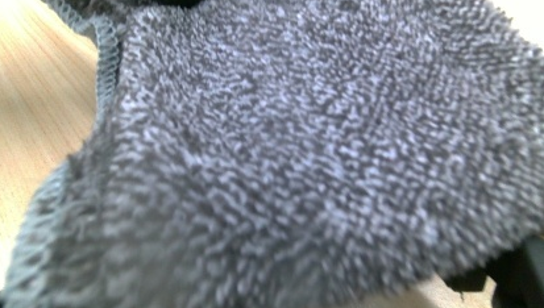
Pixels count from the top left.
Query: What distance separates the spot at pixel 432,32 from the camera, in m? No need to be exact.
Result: 0.08 metres
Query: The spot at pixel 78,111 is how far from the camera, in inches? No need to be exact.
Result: 5 inches
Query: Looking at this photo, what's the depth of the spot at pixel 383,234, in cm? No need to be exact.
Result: 5 centimetres
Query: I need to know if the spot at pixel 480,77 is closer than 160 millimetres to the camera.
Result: yes
